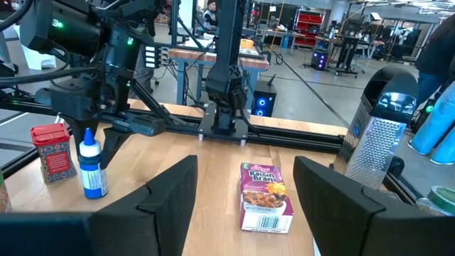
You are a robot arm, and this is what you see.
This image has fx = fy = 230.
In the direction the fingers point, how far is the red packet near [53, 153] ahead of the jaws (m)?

About 0.235 m.

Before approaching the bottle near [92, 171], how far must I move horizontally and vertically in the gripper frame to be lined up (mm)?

It's 214 mm left and 130 mm down.

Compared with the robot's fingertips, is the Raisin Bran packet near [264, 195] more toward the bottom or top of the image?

The Raisin Bran packet near [264, 195] is nearer the bottom of the image than the robot's fingertips.

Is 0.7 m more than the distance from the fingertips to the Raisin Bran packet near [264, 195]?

yes

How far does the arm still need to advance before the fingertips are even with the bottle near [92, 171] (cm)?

Around 20.6 cm forward.

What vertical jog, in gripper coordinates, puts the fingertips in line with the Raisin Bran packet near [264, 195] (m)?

Shift 0.174 m down.

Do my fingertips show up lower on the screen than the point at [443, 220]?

No.

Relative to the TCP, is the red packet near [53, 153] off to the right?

no

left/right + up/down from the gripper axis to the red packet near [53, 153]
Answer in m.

Go 0.290 m left and 0.115 m down.

